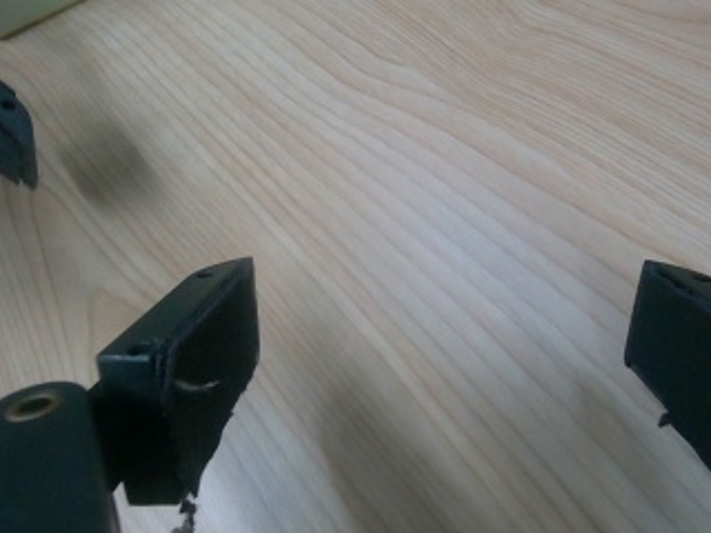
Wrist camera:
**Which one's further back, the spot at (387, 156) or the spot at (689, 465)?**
The spot at (387, 156).

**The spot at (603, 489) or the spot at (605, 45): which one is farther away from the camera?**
The spot at (605, 45).

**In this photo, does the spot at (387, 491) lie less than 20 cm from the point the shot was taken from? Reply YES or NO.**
YES.

